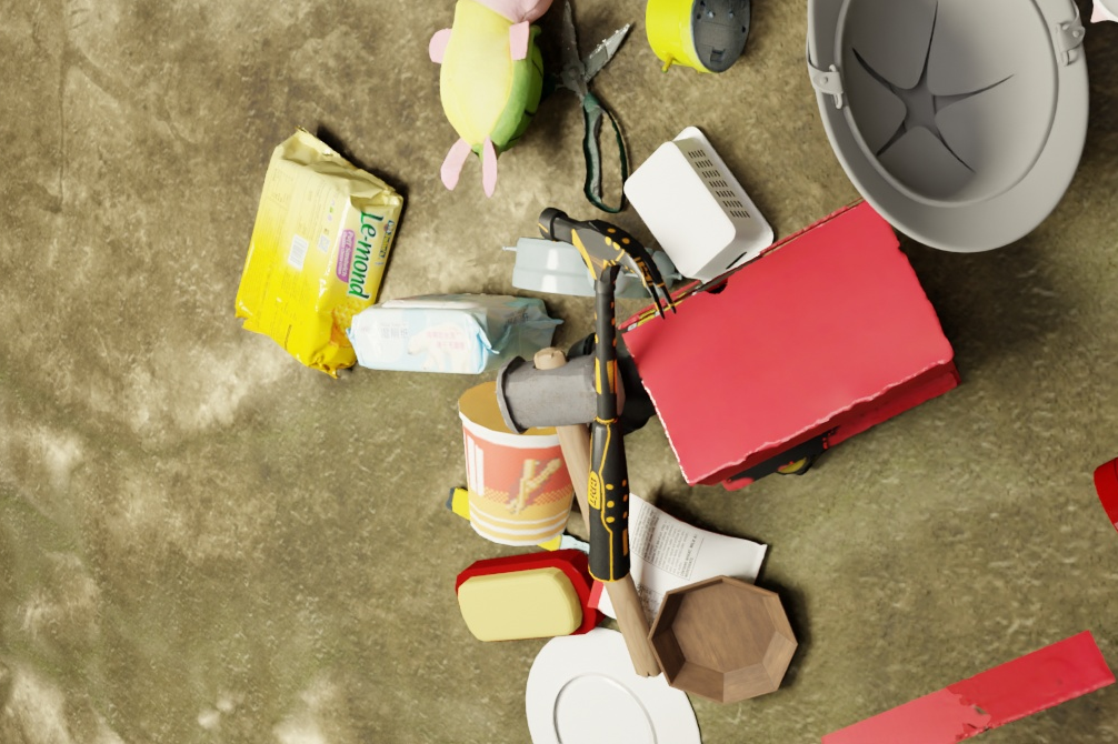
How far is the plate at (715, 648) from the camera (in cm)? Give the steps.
Edges: (650, 640), (796, 640)
True size across the line of sight ~ 12.9 cm
Size in the image = 796 - 650 = 146 px
Focal length ~ 1020 px
Distance from the camera = focal length * true size / size in the image = 1020 * 12.9 / 146 = 90.1 cm
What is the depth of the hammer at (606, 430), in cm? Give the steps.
Edges: (557, 208), (613, 581)
True size across the line of sight ~ 28.1 cm
Size in the image = sqrt((613 - 557)**2 + (581 - 208)**2) = 377 px
Distance from the camera = focal length * true size / size in the image = 1020 * 28.1 / 377 = 76.0 cm
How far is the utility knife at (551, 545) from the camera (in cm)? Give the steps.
Edges: (447, 494), (587, 554)
True size across the line of sight ~ 15.3 cm
Size in the image = sqrt((587 - 447)**2 + (554 - 494)**2) = 152 px
Distance from the camera = focal length * true size / size in the image = 1020 * 15.3 / 152 = 102.7 cm
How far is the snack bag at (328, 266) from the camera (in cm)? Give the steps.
Edges: (344, 156), (288, 353)
True size across the line of sight ~ 22.0 cm
Size in the image = sqrt((344 - 288)**2 + (353 - 156)**2) = 205 px
Distance from the camera = focal length * true size / size in the image = 1020 * 22.0 / 205 = 109.5 cm
